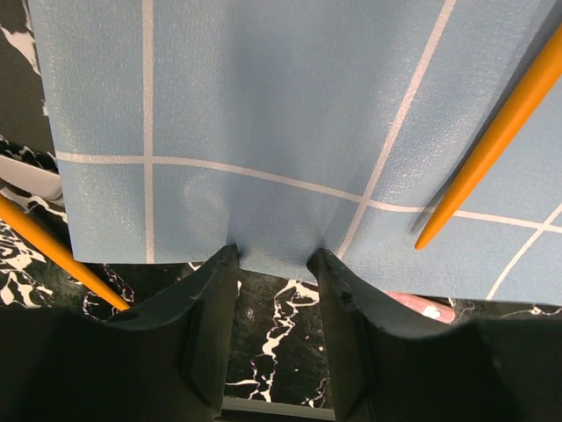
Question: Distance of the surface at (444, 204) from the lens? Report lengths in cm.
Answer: Roughly 13.4 centimetres.

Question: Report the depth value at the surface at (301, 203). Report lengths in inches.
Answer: 5.4 inches.

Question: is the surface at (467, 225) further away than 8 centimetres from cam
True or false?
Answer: true

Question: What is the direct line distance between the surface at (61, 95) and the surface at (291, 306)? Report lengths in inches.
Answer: It's about 5.4 inches.

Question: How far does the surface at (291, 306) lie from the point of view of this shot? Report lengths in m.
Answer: Estimated at 0.183 metres.

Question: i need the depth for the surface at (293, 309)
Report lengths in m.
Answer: Estimated at 0.184 metres.

